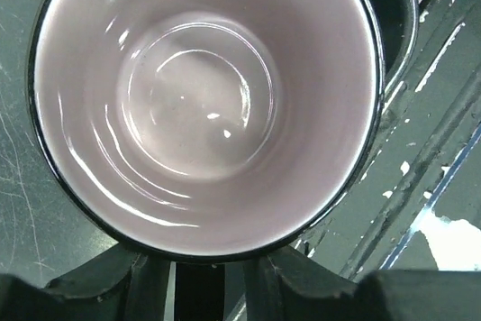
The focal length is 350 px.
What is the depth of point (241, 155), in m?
0.117
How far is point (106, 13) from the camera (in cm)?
9.6
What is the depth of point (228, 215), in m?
0.098
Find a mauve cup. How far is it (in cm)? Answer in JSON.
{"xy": [206, 92], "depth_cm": 11.6}
